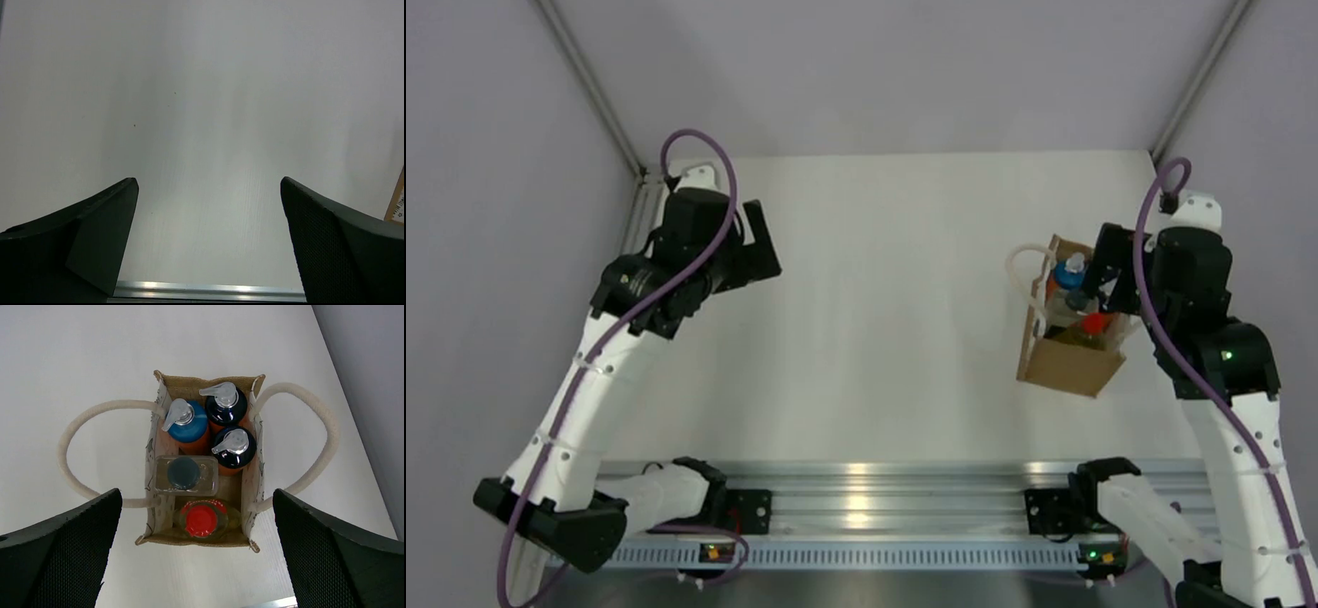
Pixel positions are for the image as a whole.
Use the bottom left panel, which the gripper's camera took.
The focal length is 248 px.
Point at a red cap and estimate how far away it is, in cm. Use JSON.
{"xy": [204, 519], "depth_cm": 23.2}
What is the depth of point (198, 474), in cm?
26.5
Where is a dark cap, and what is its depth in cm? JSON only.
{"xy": [185, 474], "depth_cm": 26.3}
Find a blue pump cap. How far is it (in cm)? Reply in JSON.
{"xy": [187, 429], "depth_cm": 30.8}
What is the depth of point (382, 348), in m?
0.367
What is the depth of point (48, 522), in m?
0.092
